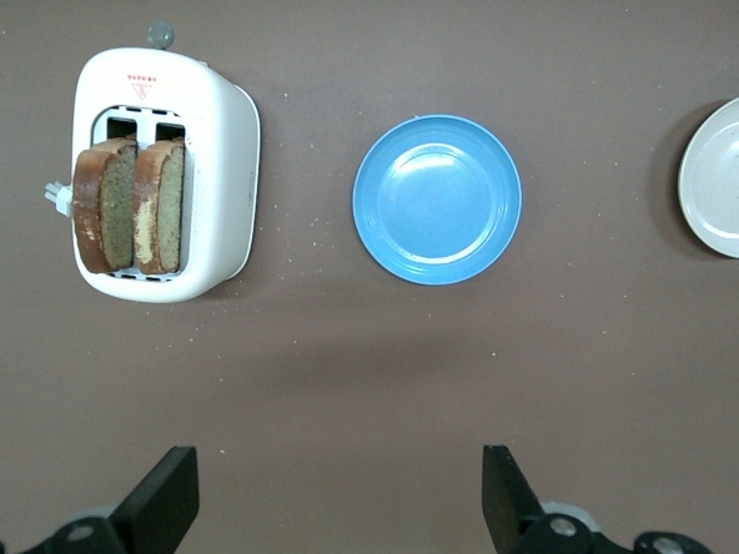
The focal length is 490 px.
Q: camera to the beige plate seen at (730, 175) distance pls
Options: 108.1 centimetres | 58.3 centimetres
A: 58.3 centimetres
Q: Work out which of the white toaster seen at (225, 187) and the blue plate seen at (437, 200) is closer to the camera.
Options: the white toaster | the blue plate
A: the white toaster
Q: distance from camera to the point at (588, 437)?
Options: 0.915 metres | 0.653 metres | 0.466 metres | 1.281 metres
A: 0.653 metres
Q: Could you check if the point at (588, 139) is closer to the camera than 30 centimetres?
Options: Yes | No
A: No
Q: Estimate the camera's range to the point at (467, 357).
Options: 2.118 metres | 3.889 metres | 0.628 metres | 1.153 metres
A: 0.628 metres
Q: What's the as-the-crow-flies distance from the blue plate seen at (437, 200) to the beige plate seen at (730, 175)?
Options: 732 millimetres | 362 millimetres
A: 362 millimetres
